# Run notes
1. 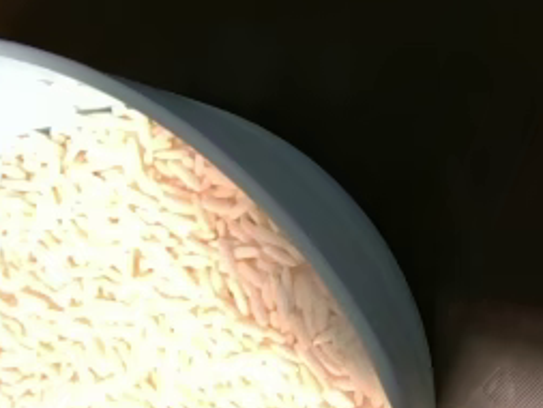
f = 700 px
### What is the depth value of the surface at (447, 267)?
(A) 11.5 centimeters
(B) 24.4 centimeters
(A) 11.5 centimeters

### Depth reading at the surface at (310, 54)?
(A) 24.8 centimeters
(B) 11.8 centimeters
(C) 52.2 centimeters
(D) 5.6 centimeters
(B) 11.8 centimeters

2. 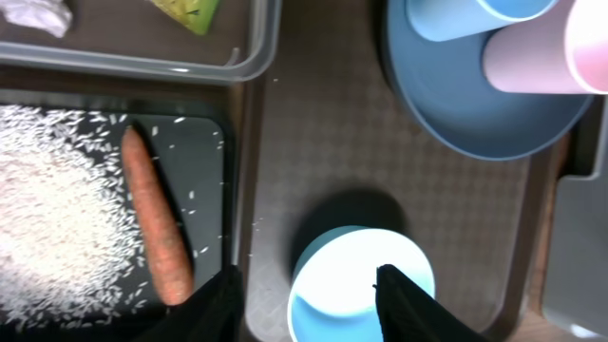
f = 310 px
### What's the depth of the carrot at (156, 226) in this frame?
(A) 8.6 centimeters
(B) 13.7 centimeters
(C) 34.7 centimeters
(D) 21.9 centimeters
(D) 21.9 centimeters

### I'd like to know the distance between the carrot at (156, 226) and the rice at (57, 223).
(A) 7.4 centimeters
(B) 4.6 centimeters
(A) 7.4 centimeters

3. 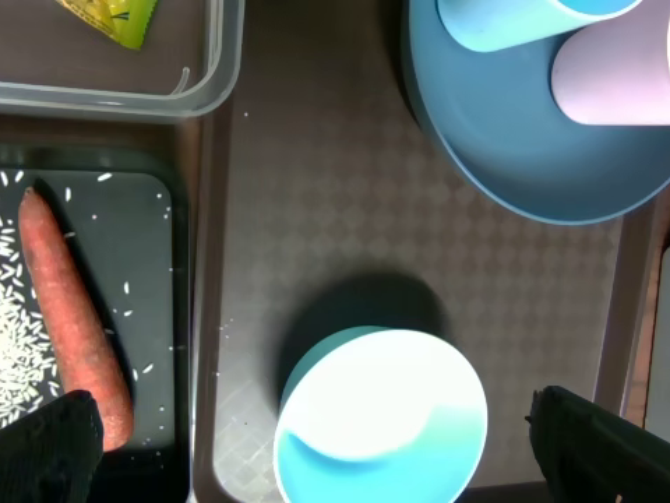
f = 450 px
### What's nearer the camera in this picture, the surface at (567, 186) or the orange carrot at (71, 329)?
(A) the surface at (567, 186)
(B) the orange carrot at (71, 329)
(B) the orange carrot at (71, 329)

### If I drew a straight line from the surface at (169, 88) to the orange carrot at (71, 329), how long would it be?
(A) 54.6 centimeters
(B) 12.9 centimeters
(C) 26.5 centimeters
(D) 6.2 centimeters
(B) 12.9 centimeters

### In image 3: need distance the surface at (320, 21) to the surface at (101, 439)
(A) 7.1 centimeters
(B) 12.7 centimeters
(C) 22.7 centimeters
(C) 22.7 centimeters

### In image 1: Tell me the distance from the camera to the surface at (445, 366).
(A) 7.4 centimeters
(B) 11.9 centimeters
(B) 11.9 centimeters

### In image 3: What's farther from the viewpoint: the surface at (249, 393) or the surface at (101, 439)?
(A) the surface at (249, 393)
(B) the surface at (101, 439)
(A) the surface at (249, 393)

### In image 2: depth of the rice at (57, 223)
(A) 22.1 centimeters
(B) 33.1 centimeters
(A) 22.1 centimeters

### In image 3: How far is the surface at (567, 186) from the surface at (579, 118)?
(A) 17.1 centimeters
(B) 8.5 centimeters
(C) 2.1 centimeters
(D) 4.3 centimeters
(D) 4.3 centimeters

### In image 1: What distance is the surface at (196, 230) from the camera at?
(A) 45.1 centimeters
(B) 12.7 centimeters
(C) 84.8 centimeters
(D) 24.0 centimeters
(B) 12.7 centimeters

